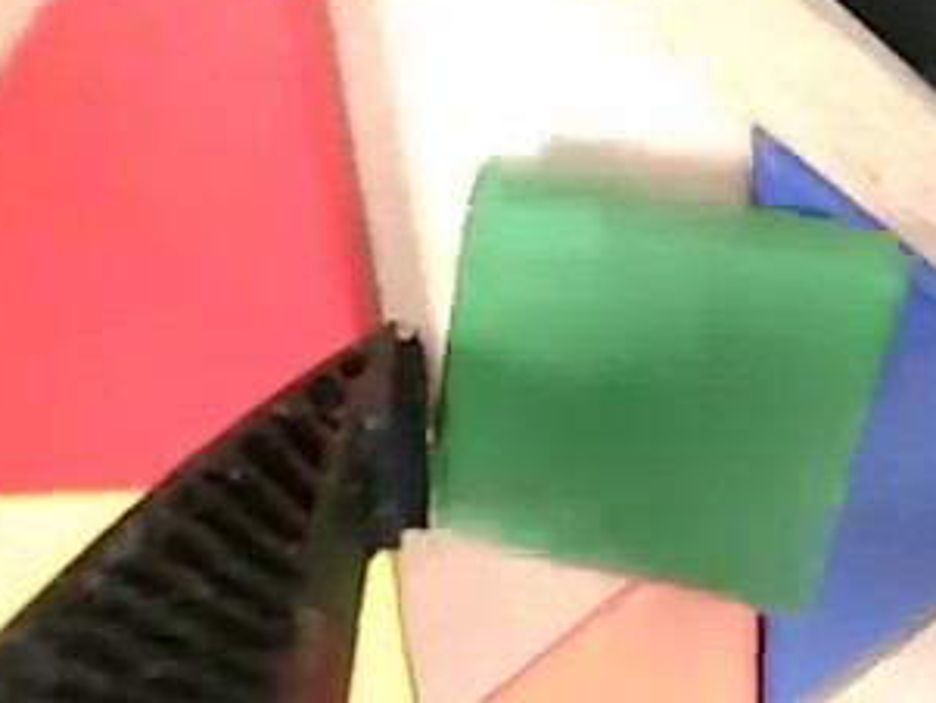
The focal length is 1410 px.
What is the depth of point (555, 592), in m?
0.153
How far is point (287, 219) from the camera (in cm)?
13.1
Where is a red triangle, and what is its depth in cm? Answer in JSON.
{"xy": [125, 253], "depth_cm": 13.3}
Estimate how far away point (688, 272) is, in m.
0.123
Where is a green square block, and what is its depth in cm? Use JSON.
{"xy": [663, 362], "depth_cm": 12.6}
